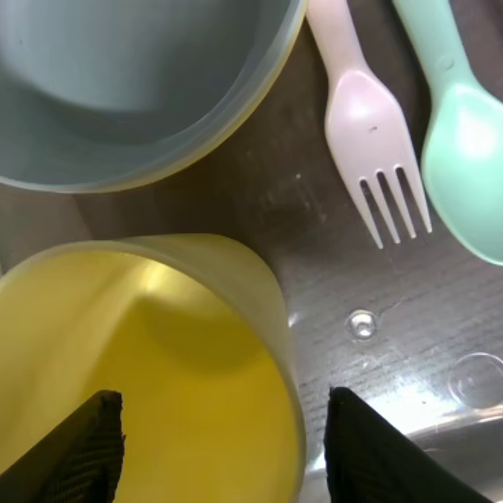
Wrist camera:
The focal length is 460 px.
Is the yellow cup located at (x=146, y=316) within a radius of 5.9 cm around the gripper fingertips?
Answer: no
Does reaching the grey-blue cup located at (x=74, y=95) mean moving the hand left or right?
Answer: left
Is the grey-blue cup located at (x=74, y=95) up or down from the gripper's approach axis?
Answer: up
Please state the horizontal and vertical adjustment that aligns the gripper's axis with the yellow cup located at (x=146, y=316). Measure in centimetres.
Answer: 2.4 cm left, 2.2 cm down
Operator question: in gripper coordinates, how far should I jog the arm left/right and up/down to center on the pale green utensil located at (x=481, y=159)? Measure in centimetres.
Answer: 8.8 cm right, 3.5 cm up
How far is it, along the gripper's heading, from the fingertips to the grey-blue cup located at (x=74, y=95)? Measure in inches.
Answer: around 3.8 in
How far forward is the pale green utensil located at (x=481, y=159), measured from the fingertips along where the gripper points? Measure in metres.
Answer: around 0.075 m
